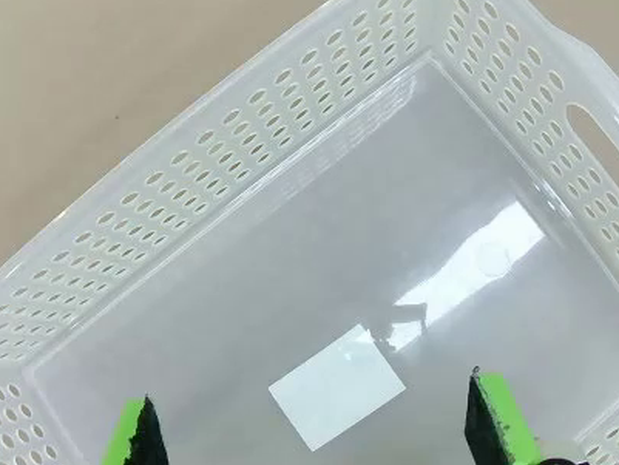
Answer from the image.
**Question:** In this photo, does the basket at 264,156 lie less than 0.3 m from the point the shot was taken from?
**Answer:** Yes

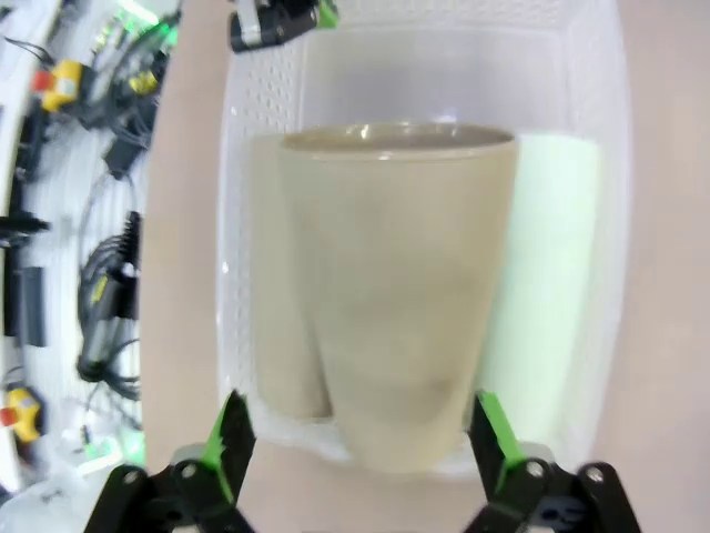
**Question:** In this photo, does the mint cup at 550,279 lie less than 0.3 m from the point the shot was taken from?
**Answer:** Yes

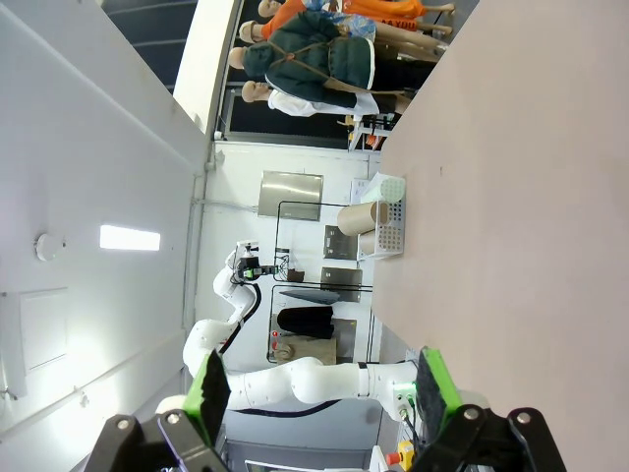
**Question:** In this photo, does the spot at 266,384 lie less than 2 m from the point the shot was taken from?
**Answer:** Yes

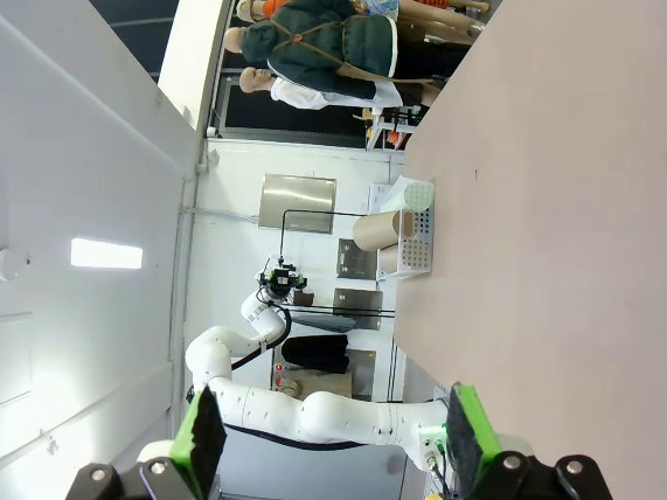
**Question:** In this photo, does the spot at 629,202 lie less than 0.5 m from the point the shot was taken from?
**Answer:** Yes

